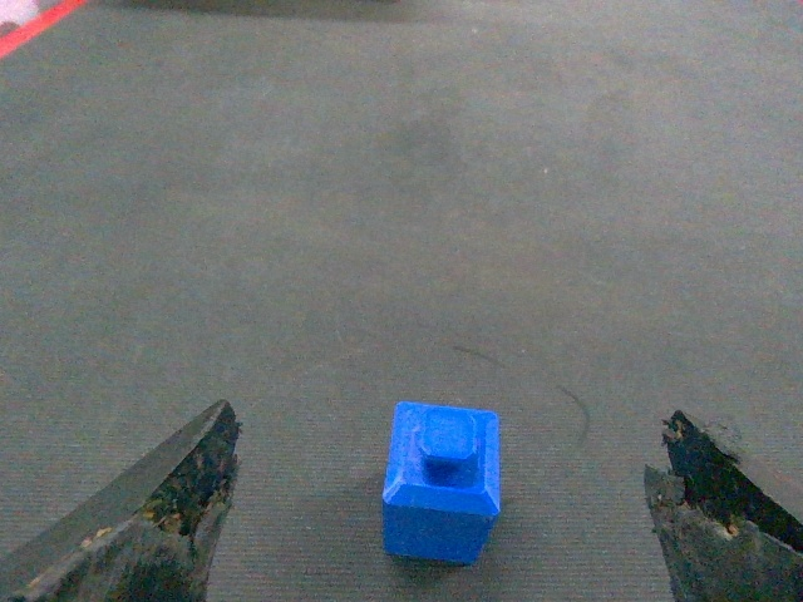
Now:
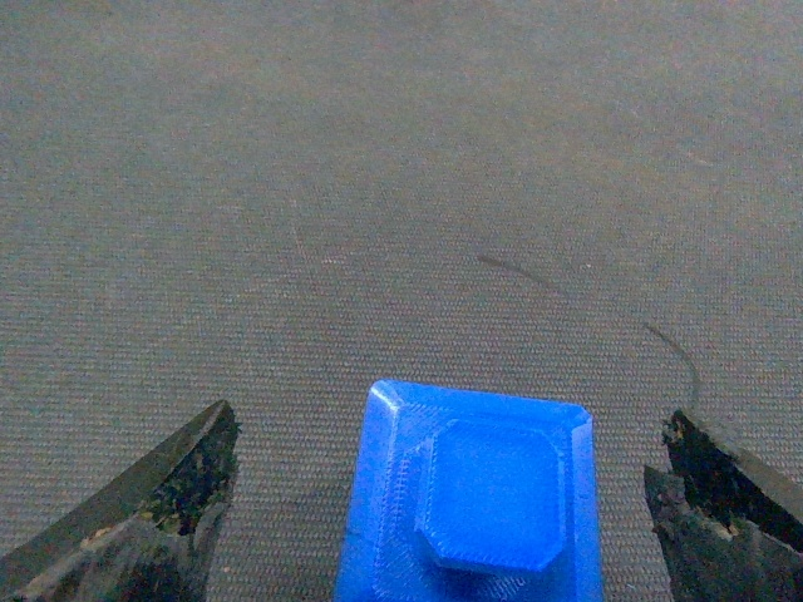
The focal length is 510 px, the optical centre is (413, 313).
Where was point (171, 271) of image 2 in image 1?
[264, 358]
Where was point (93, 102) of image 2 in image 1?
[202, 251]
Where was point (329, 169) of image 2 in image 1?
[358, 293]
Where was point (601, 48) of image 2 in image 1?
[536, 206]
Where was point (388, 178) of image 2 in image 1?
[395, 298]
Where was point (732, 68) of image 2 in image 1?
[623, 218]
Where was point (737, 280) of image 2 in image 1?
[616, 357]
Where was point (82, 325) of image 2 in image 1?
[213, 390]
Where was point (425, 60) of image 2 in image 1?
[417, 218]
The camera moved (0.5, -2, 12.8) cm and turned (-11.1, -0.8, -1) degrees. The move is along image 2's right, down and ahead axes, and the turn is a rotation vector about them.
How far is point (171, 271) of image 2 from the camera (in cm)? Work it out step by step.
In image 1: (264, 358)
Lens distortion: small
Corrected for the turn = (264, 358) rotated by (11.1, 0.8, 1) degrees = (272, 256)
Shift in x = 272 - 171 = 101 px
Pixels from centre = 272 - 413 = -141 px
Depth = (focal length * move right - pixels from centre * move ahead) / shift = (510 * 0.5 - (-141) * 12.8) / 101 = (255 - (-1804.8)) / 101 = 2059.8 / 101 = 20.4 cm
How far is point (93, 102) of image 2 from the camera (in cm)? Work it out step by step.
In image 1: (202, 251)
Lens distortion: small
Corrected for the turn = (202, 251) rotated by (11.1, 0.8, 1) degrees = (203, 144)
Shift in x = 203 - 93 = 110 px
Pixels from centre = 203 - 413 = -210 px
Depth = (focal length * move right - pixels from centre * move ahead) / shift = (510 * 0.5 - (-210) * 12.8) / 110 = (255 - (-2688)) / 110 = 2943 / 110 = 26.8 cm
